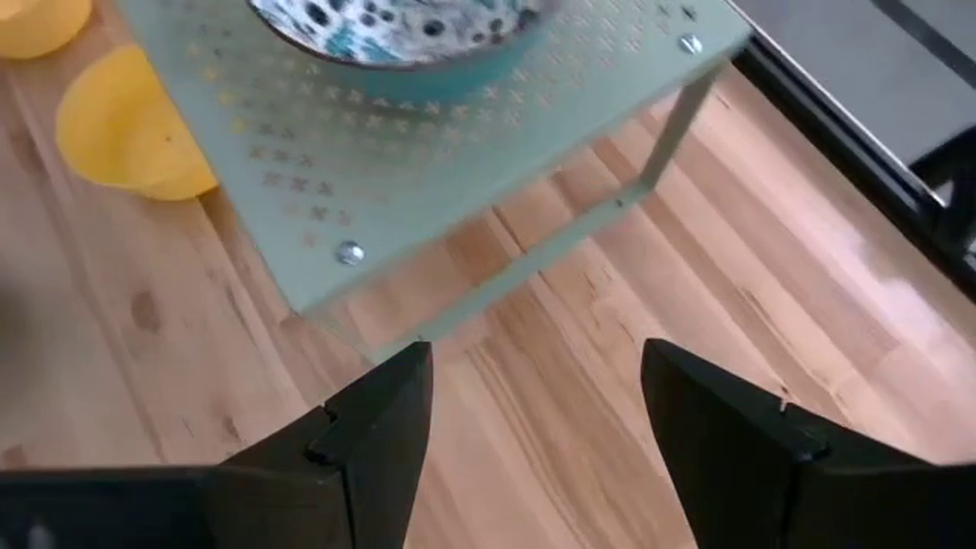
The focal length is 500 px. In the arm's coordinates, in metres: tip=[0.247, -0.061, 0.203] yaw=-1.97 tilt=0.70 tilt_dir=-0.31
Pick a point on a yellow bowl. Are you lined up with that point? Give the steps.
Yellow bowl: at (127, 145)
Spot straight below the gripper: (538, 419)
Offset right in the image ≈ -0.309 m
Offset up in the image ≈ 0.198 m
Image right, in the arm's axes = (cos(yaw), sin(yaw)) = (cos(-1.97), sin(-1.97)) = (-0.389, -0.921)
Image up, in the arm's axes = (-sin(yaw), cos(yaw)) = (0.921, -0.389)
Move = offset right · image right + offset up · image up = -0.309 · (-0.389, -0.921) + 0.198 · (0.921, -0.389) = (0.303, 0.208) m
Goal = tip + move = (0.247, -0.061) + (0.303, 0.208) = (0.550, 0.147) m
Distance to move = √(0.303² + 0.208²) = 0.368 m
Lined up (within 0.02 m)? 0.368 ≥ 0.02, so no
